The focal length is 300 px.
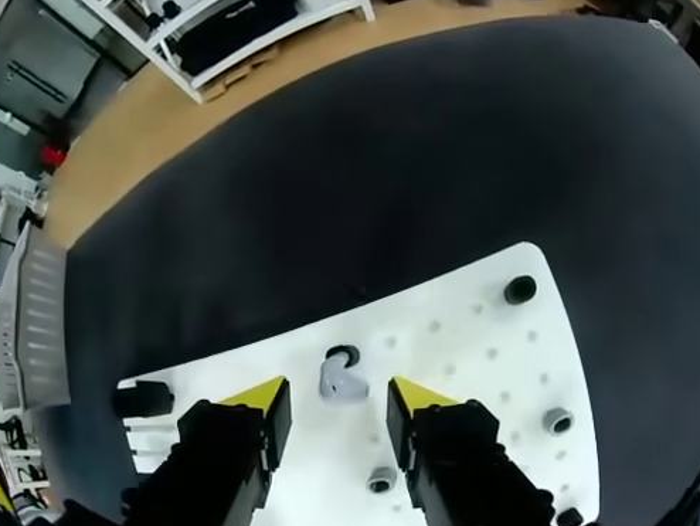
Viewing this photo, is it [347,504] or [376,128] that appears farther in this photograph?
[376,128]

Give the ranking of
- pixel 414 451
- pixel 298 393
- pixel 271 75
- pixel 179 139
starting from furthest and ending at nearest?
pixel 179 139
pixel 271 75
pixel 298 393
pixel 414 451

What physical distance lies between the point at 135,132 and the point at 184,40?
0.969 meters

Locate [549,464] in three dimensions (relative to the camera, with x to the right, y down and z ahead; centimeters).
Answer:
(9.0, 8.9, 8.9)

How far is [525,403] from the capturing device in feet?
0.333

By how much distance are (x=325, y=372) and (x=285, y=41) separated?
6.577 feet

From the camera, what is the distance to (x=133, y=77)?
2.347 meters

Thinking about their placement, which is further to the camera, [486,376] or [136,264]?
[136,264]

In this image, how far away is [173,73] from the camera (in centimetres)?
126.3

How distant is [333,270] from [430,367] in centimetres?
6.7

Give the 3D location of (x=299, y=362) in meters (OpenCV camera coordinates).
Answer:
(-0.024, 0.047, 0.136)

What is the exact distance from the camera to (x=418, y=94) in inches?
6.49

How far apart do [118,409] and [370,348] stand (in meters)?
0.176

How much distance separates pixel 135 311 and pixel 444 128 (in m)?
0.258

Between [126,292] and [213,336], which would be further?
[126,292]

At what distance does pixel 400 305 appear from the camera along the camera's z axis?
12.9cm

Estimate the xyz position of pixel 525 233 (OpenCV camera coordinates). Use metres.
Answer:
(0.084, -0.015, 0.126)

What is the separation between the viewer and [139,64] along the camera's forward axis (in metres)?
2.229

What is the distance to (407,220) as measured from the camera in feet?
0.479

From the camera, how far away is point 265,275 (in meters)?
0.163

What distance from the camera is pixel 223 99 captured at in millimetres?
1461

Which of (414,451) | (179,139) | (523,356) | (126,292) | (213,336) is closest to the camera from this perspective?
(414,451)

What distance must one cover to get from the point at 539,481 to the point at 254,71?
76.87 inches
